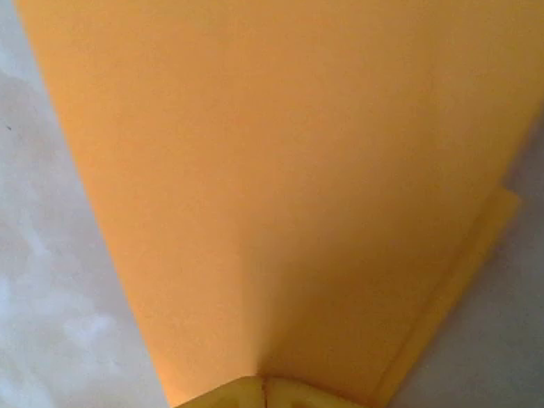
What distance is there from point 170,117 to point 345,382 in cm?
5.0

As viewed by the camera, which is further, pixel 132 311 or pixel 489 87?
pixel 132 311

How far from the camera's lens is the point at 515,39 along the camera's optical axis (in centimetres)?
6.2

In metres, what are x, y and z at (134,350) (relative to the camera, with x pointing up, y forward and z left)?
(-0.029, 0.107, 0.027)

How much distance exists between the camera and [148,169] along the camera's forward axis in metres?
0.09

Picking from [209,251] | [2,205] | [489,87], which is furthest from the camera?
[2,205]

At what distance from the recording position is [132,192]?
3.79 inches

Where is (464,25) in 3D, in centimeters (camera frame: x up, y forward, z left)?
(2.1, 6.4, -2.2)

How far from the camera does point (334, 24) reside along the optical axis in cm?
7.1

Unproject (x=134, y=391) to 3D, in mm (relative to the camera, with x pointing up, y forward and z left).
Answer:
(-38, 110, 28)

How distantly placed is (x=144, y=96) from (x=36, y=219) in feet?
0.13

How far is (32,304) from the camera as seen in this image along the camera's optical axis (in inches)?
4.70

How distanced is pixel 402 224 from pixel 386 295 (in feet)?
0.04

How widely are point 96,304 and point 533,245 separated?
0.264 ft

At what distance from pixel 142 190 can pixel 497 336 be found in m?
0.06

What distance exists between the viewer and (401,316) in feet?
0.25

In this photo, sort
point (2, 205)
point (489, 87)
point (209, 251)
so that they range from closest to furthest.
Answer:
point (489, 87) < point (209, 251) < point (2, 205)

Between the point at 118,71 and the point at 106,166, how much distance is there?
1.7 centimetres

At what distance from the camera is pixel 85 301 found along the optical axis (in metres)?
0.11

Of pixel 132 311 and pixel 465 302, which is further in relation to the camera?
pixel 132 311

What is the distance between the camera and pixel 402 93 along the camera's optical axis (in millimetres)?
69

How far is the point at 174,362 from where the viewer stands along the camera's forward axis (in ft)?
0.34

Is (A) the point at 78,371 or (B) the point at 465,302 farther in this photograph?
(A) the point at 78,371
